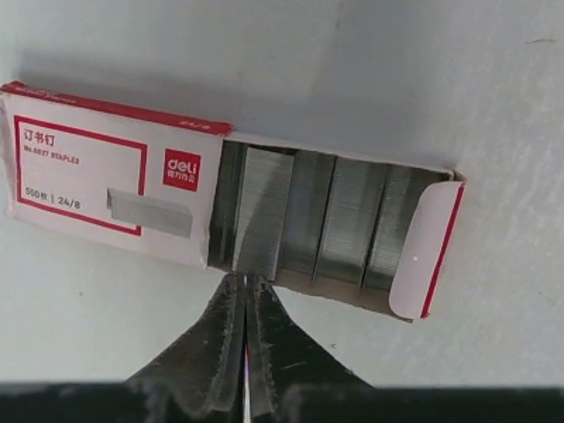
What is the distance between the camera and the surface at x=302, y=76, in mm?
137 mm
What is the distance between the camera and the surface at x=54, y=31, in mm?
148 mm
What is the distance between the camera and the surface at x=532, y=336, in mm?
143 mm
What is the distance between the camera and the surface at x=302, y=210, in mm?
140 mm
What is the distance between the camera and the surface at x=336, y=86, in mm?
135 mm
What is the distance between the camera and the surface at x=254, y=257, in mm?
146 mm
